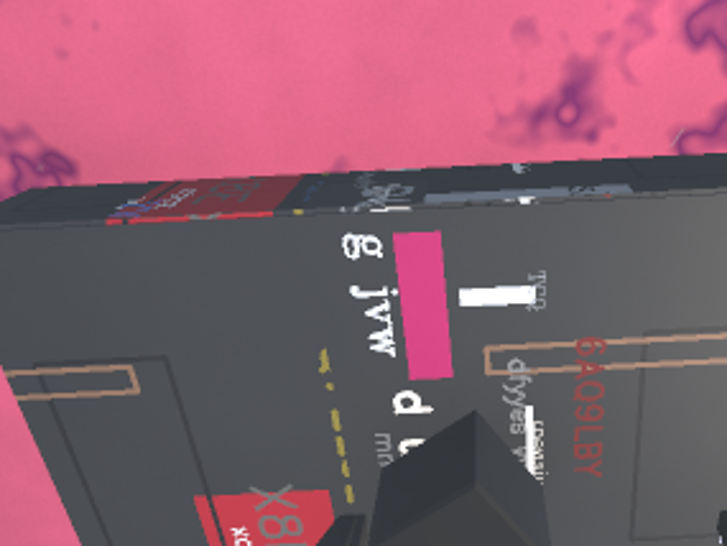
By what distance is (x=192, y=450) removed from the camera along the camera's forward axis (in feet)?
0.562

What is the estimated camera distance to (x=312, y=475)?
17.0 centimetres

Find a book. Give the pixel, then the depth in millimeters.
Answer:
[432,309], 149 millimeters

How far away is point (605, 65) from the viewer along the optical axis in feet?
0.516

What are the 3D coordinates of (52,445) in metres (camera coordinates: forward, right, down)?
(0.176, -0.072, 0.042)

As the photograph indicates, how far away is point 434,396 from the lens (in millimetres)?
157

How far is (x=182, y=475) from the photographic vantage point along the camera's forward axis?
175 millimetres

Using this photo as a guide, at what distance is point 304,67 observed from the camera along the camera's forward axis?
0.553 feet

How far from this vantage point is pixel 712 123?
157 mm

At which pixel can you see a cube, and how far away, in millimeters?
(460, 516), 134 millimeters

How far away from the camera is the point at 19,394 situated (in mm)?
172
